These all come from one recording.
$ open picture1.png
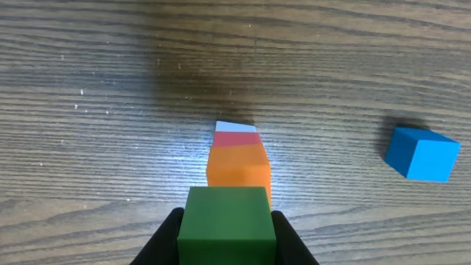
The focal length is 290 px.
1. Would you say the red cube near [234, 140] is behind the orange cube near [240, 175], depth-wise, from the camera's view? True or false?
True.
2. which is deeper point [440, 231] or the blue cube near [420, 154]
Point [440, 231], it's more distant.
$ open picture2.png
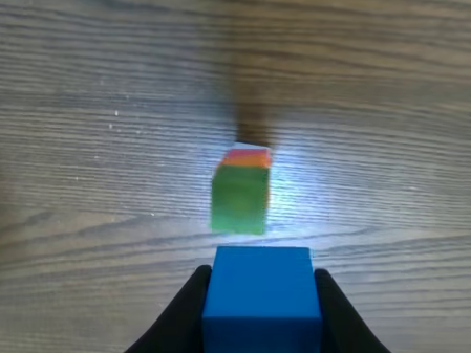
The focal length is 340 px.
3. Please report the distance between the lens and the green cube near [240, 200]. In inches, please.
I'd say 6.8 inches.
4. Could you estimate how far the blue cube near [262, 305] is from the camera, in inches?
Approximately 2.9 inches.
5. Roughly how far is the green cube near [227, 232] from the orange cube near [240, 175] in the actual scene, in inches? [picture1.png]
It comes to 1.5 inches.
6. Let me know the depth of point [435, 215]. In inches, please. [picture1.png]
Its depth is about 8.4 inches.
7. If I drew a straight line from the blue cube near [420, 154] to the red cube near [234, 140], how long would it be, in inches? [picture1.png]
Looks like 4.4 inches.
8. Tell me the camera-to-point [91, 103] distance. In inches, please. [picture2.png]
It's 10.1 inches away.
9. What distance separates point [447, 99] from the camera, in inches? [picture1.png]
About 7.4 inches.
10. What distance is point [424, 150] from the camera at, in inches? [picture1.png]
Maybe 6.7 inches.
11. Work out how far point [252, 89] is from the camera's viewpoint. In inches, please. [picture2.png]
About 9.5 inches from the camera.
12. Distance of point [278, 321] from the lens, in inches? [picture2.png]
It's 2.7 inches away.
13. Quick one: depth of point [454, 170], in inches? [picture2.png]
About 9.4 inches from the camera.
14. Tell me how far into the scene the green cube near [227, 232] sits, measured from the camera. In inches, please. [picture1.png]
Close to 3.2 inches.
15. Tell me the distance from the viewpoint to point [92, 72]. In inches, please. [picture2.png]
Approximately 9.9 inches.
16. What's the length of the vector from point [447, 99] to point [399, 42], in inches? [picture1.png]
Somewhere around 2.0 inches.
